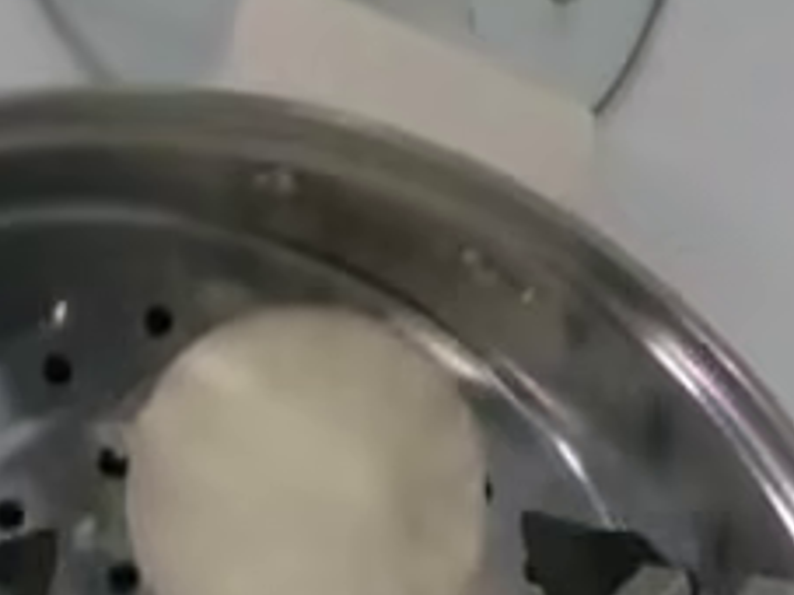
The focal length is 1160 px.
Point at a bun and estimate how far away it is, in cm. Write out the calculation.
Position in the image: (299, 474)
Edge pixels: (127, 477), (487, 477)
Apparent span = 487 - 127 = 360 px
Physical span: about 7.0 cm
Depth = focal length * physical span / apparent span = 1160 * 7.0 / 360 = 22.6 cm
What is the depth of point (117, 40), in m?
0.419
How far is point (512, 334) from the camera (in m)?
0.237
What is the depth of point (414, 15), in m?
0.445
